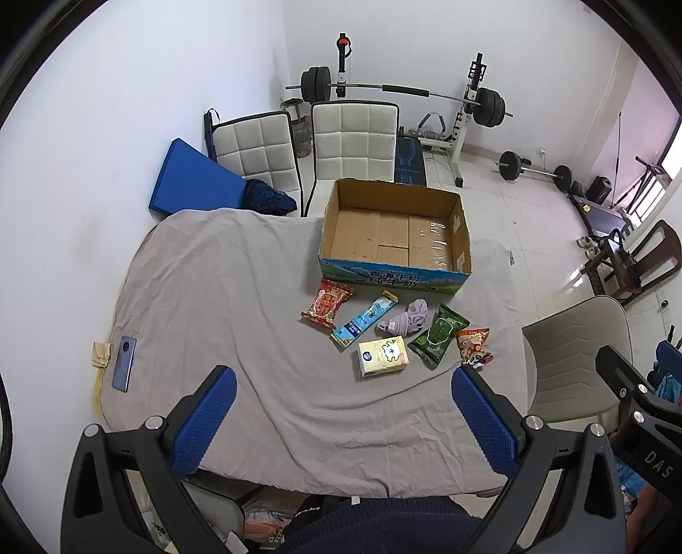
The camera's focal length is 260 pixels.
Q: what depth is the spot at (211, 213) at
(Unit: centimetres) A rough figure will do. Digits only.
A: 59
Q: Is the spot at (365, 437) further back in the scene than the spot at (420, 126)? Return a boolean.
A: False
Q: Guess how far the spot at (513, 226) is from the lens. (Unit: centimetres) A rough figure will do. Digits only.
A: 155
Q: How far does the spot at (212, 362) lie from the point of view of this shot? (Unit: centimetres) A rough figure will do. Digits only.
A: 42
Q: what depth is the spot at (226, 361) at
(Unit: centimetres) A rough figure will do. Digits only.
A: 43
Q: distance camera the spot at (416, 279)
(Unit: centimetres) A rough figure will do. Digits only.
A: 46
